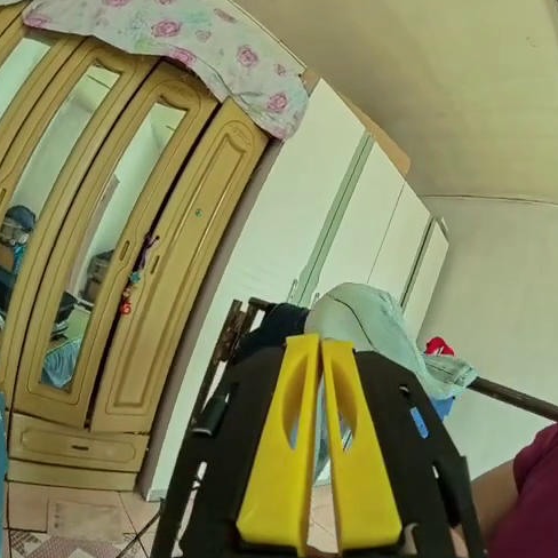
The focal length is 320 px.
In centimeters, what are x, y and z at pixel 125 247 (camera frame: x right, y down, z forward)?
(-86.7, -20.4, 174.9)

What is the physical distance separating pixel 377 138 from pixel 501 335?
2668mm

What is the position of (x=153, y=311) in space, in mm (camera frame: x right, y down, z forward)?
(-760, 172, 1889)

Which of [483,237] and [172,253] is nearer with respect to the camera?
[172,253]

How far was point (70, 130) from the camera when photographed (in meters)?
1.559

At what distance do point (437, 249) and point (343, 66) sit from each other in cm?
235.4

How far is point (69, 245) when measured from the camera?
5.367 feet

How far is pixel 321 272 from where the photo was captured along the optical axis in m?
2.467

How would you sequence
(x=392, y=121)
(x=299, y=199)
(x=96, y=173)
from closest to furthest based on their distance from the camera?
1. (x=96, y=173)
2. (x=299, y=199)
3. (x=392, y=121)

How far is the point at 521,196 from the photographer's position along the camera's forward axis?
11.466 ft

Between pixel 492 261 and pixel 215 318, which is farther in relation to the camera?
pixel 492 261

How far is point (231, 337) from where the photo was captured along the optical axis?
4.244ft

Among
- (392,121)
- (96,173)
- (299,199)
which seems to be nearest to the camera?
(96,173)

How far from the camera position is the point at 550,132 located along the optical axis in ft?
7.588

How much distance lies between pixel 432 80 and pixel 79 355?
136.35 inches

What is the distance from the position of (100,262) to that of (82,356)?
1.775ft

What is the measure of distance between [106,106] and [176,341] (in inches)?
58.47

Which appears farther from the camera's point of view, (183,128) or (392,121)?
(392,121)

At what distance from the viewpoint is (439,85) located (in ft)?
8.240

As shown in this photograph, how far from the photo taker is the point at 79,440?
168.6 cm

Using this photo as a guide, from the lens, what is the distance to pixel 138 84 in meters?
1.684

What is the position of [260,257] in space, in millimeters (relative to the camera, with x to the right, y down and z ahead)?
(-123, -140, 2123)

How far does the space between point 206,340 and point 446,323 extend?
10.322ft
